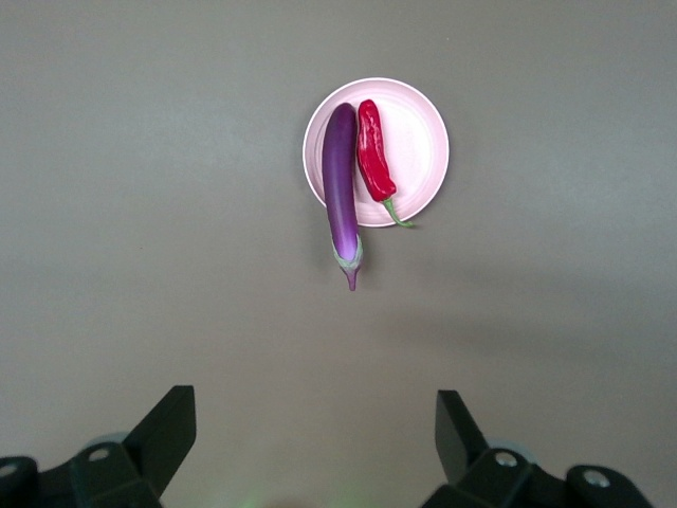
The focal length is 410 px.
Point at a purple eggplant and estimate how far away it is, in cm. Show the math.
Location: (342, 127)
Edges: (337, 107), (345, 273)
Apparent span = √((345 - 337)² + (273 - 107)²) = 166 px
Real span ≈ 22.0 cm
Distance = focal length × real span / apparent span = 410 × 22.0 / 166 = 54.3 cm
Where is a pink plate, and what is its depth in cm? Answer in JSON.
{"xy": [415, 132], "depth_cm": 57.0}
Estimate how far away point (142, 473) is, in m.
0.114
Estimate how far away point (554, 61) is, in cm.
55.1
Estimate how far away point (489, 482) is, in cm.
9.5
